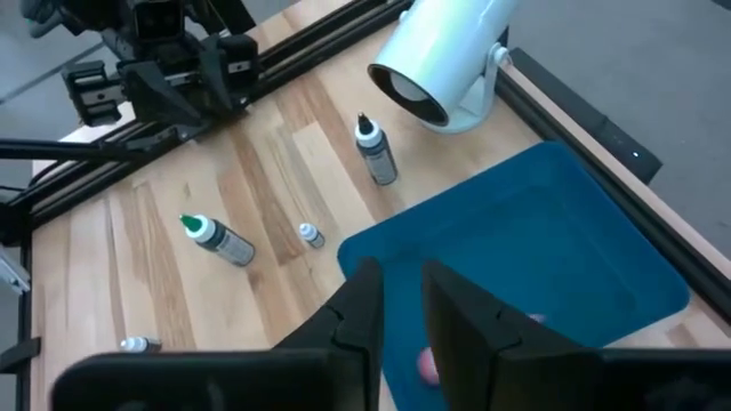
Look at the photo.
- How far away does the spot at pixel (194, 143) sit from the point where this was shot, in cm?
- 60.2 cm
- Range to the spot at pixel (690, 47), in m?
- 1.421 m
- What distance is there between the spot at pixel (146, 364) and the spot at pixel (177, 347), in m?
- 0.491 m
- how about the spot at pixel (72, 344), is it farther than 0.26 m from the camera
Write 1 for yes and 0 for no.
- 1
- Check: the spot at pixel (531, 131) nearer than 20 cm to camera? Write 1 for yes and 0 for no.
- 0
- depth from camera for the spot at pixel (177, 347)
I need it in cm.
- 45.0 cm
